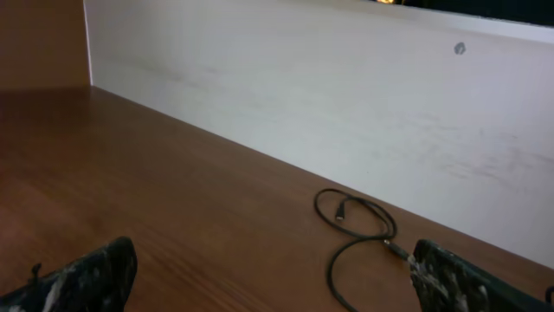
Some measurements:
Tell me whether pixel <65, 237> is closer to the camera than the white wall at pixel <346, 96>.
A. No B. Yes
B
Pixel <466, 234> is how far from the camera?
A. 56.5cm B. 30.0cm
A
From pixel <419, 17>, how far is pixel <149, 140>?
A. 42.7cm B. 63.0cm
B
